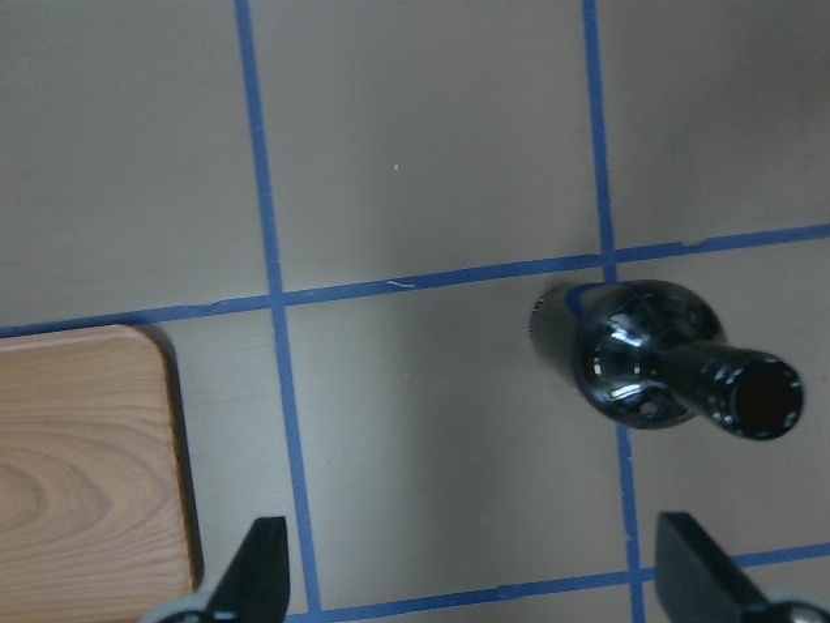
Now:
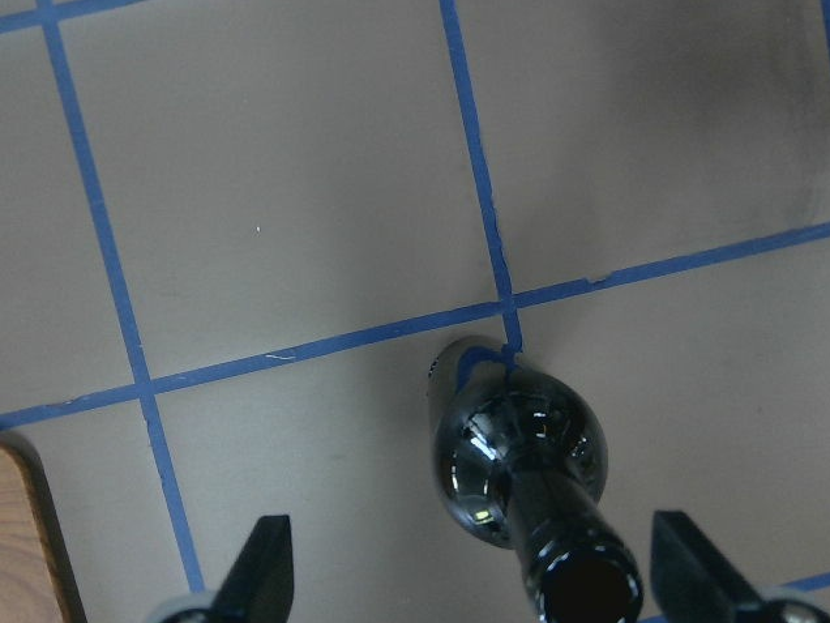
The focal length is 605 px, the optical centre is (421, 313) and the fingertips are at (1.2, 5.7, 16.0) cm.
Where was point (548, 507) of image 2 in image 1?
[708, 354]
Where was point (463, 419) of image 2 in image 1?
[602, 321]
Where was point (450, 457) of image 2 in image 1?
[592, 352]
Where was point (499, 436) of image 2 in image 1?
[639, 328]
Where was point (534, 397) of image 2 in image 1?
[667, 298]
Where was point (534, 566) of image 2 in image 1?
[713, 387]
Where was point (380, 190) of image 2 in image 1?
[507, 144]
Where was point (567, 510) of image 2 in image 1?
[725, 352]
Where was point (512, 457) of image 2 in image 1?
[655, 340]
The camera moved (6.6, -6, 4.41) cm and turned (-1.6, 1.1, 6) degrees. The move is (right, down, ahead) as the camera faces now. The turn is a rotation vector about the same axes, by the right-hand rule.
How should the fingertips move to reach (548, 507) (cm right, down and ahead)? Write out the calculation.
Same point in image 1: (708, 354)
Lens distortion: small
With the camera's turn undone = (708, 354) rotated by (1.6, -1.1, -6) degrees = (695, 307)
Disparity in y = 307 - 507 = -200 px
Pixels from centre = 307 - 313 = -6 px
Depth = (focal length * move down - pixels from centre * move ahead) / disparity = (605 * (-6) - (-6) * 4.41) / (-200) = (-3630 - (-26.46)) / (-200) = -3603.54 / (-200) = 18.0 cm
Right of the camera = (x - centre x) * depth / focal length = (548 - 421) * 18.0 / 605 = 3.8 cm
Down from the camera = (y - centre y) * depth / focal length = (507 - 313) * 18.0 / 605 = 5.8 cm
Offset = (right, down, depth) - fingertips = (3.8, 5.8, 18.0) - (1.2, 5.7, 16.0) = (2.6, 0.1, 2.0) cm
Would closing now pinch that exact spot? no
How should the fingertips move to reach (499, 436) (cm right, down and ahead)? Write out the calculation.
Same point in image 1: (639, 328)
Lens distortion: small
With the camera's turn undone = (639, 328) rotated by (1.6, -1.1, -6) degrees = (626, 289)
Disparity in y = 289 - 436 = -147 px
Pixels from centre = 289 - 313 = -24 px
Depth = (focal length * move down - pixels from centre * move ahead) / disparity = (605 * (-6) - (-24) * 4.41) / (-147) = (-3630 - (-105.84)) / (-147) = -3524.16 / (-147) = 24.0 cm
Right of the camera = (x - centre x) * depth / focal length = (499 - 421) * 24.0 / 605 = 3.1 cm
Down from the camera = (y - centre y) * depth / focal length = (436 - 313) * 24.0 / 605 = 4.9 cm
Offset = (right, down, depth) - fingertips = (3.1, 4.9, 24.0) - (1.2, 5.7, 16.0) = (1.9, -0.8, 8.0) cm
Would closing now pinch that exact spot? no
